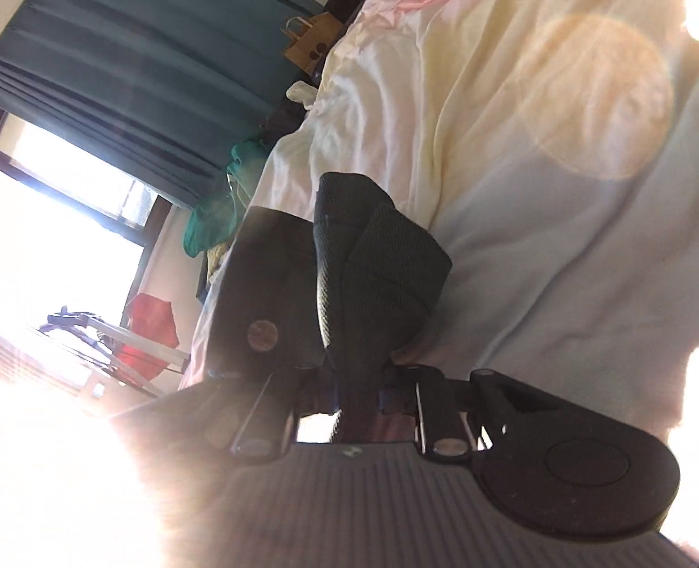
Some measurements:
Relative to the camera, the point at 590,119 sits at a depth of 11.7 cm.
The point at 425,506 appears at a camera distance of 4.3 cm.
Along the camera's viewing axis, the point at 139,315 is 116.7 cm out.
Of the point at 543,295 and the point at 506,103, the more distant from the viewpoint is the point at 506,103.
Checking the point at 146,261 against the point at 495,112, the farther from the camera turns out to be the point at 146,261.
